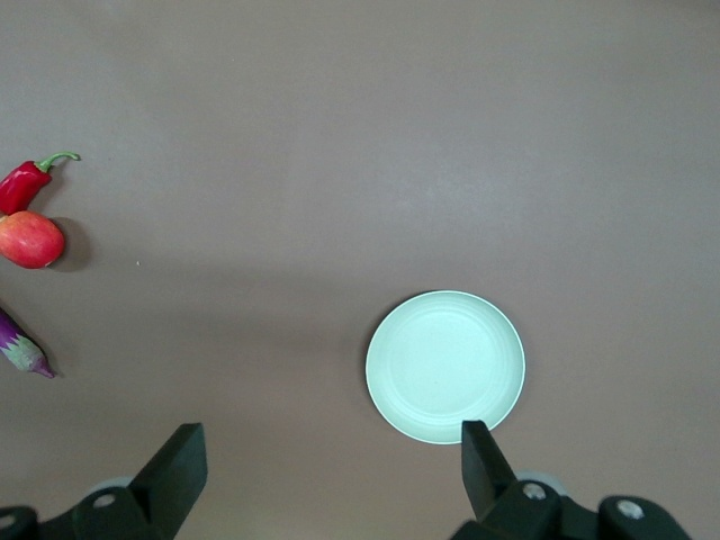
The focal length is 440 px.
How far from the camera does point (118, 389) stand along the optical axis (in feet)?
2.15

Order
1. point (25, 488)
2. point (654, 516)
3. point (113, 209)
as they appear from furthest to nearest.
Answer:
point (25, 488)
point (113, 209)
point (654, 516)

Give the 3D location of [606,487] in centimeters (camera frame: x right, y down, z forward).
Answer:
(36.9, 32.7, 65.2)

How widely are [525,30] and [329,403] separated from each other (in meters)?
0.59

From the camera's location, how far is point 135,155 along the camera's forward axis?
0.62 m

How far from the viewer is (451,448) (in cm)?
65.1

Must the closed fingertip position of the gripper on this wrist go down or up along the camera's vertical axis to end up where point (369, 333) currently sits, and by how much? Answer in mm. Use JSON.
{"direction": "down", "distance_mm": 31}

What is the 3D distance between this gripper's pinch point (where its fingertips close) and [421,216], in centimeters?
48.4

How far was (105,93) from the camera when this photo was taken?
61.2 centimetres

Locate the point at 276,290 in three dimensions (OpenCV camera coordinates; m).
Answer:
(-0.126, 0.028, 0.634)

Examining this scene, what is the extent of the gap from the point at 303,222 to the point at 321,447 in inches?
13.34

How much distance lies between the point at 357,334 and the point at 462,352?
0.15 meters

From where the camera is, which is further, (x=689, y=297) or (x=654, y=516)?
(x=689, y=297)

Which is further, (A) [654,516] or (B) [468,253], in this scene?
(B) [468,253]

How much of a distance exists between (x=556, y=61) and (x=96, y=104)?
0.65m

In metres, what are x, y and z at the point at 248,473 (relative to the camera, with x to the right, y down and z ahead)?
(-0.176, 0.309, 0.664)

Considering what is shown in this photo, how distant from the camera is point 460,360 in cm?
63.0

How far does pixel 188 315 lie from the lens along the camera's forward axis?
2.104ft

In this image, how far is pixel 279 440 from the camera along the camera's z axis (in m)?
0.66

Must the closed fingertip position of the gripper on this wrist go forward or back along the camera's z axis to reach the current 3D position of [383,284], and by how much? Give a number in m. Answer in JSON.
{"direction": "forward", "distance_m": 0.465}

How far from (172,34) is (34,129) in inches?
9.59

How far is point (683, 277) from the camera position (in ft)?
2.02

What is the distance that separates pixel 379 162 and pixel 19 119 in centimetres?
51.9

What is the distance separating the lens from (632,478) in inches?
25.55

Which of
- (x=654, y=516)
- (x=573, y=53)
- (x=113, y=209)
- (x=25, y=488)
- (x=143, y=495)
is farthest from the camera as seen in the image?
(x=25, y=488)

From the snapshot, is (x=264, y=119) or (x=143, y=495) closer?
(x=143, y=495)

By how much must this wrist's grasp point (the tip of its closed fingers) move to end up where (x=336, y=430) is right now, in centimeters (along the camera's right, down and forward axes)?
(-2.8, 17.9, 49.0)
